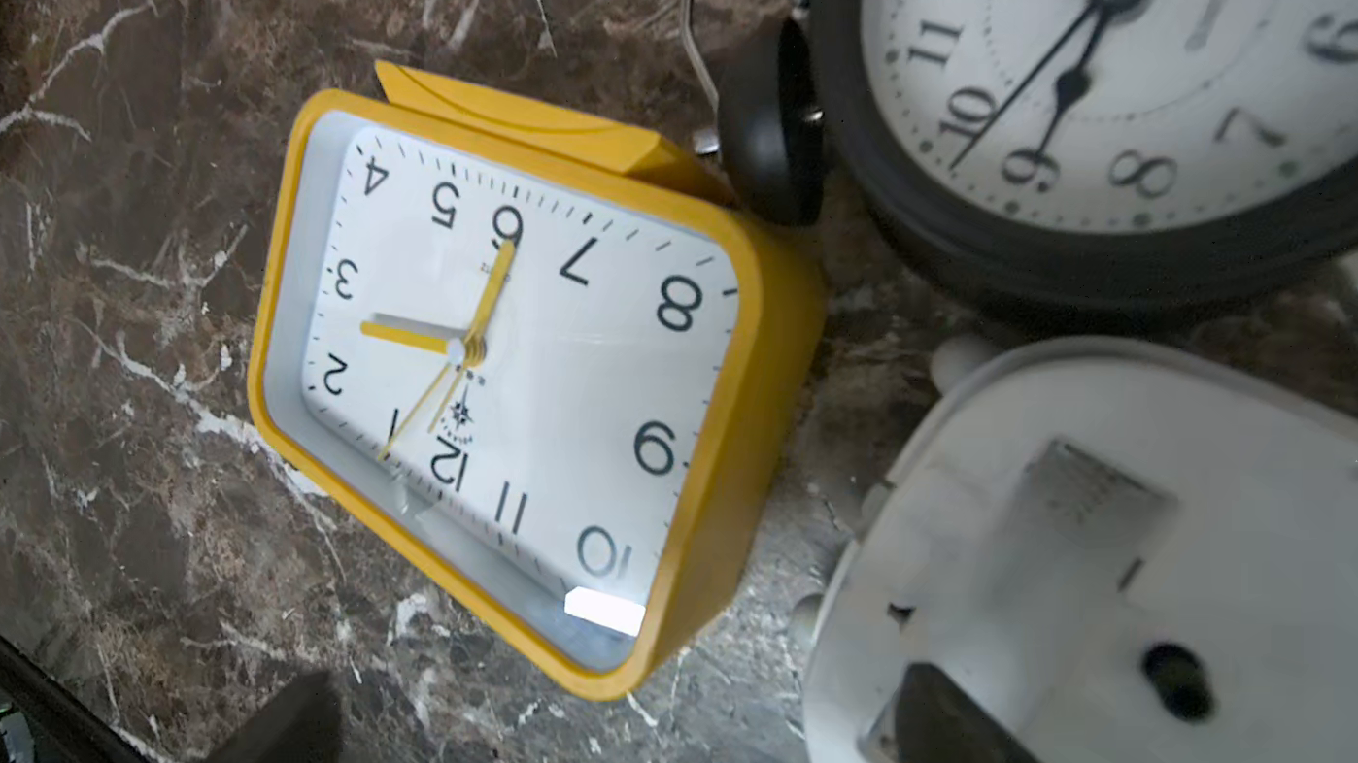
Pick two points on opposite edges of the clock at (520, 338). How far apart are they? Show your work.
Physical span ≈ 10.4 cm
Edge pixels: (441, 585), (593, 117)
Span in pixels = sqrt((593 - 441)^2 + (585 - 117)^2) = 492 px
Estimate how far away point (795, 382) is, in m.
0.142
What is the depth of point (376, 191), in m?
0.183
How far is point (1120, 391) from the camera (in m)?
0.089
